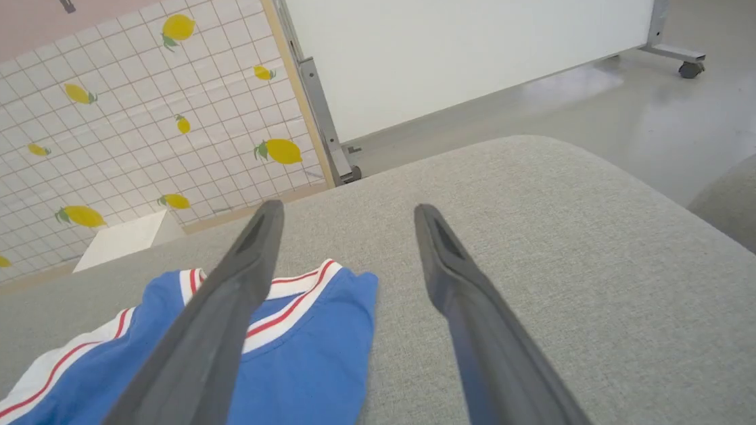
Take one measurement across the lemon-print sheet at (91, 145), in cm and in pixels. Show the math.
Actual span ≈ 48.7 cm
Opposite edges: (58, 40), (116, 223)
Apparent span = sqrt((116 - 58)^2 + (223 - 40)^2) = 192 px
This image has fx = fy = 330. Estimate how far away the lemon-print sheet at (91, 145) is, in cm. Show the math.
Depth = focal length * actual span / apparent span = 330 * 48.7 / 192 = 83.7 cm
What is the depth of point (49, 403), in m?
0.222
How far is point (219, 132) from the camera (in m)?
0.846
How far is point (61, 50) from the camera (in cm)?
69.3
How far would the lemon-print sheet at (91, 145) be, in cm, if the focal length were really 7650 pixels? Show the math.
Depth = focal length * actual span / apparent span = 7650 * 48.7 / 192 = 1940.4 cm
